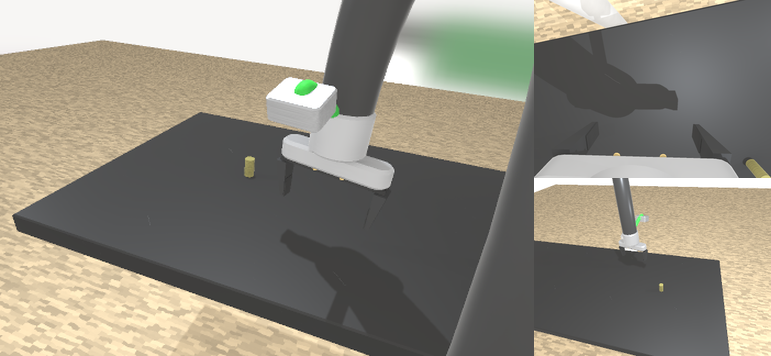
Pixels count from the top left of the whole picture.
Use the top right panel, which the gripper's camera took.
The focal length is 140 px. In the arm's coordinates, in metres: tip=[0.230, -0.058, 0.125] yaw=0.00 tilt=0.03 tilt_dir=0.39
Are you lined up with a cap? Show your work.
Cap: at (756, 169)
Going straight down, the gripper lands at: (646, 110)
Gap right in the picture ≈ 0.171 m
Gap up in the picture ≈ -0.088 m
Picture right, in the arm's axes = (cos(yaw), sin(yaw)) = (cos(0.00), sin(0.00)) = (1.000, 0.000)
Picture up, in the arm's axes = (-sin(yaw), cos(yaw)) = (0.000, 1.000)
Move = gap right × picture right + gap up × picture up = 0.171 × (1.000, 0.000) + (-0.088) × (0.000, 1.000) = (0.171, -0.088) m
New position = tip + move = (0.230, -0.058) + (0.171, -0.088) = (0.401, -0.146) m
Length of the move = √(0.171² + (-0.088)²) = 0.192 m
Lined up (within 0.02 m)? 0.192 ≥ 0.02, so no
